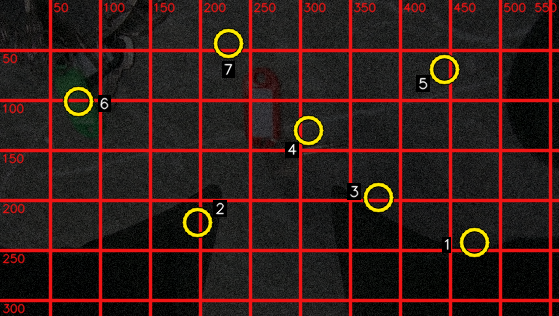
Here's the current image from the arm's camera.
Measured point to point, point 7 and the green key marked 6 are 11 cm apart.
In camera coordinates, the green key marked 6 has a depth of 18 cm.
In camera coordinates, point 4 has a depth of 18 cm.
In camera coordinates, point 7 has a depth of 16 cm.
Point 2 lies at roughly 11 cm from the camera.
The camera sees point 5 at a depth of 15 cm.
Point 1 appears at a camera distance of 19 cm.
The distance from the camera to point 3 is 19 cm.
